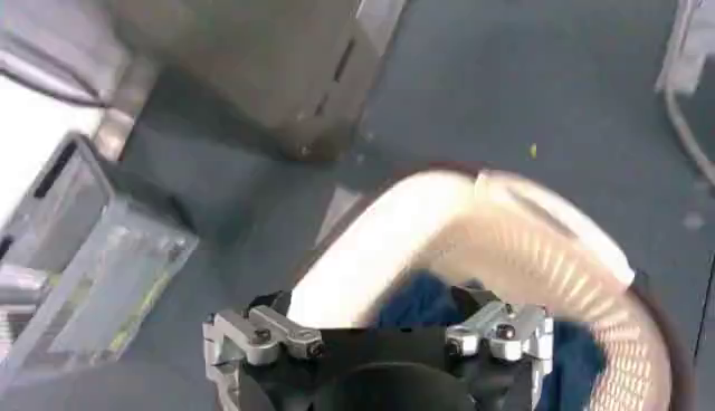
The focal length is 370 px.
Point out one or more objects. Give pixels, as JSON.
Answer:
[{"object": "basket", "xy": [536, 241]}]

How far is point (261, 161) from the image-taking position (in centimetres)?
53.5
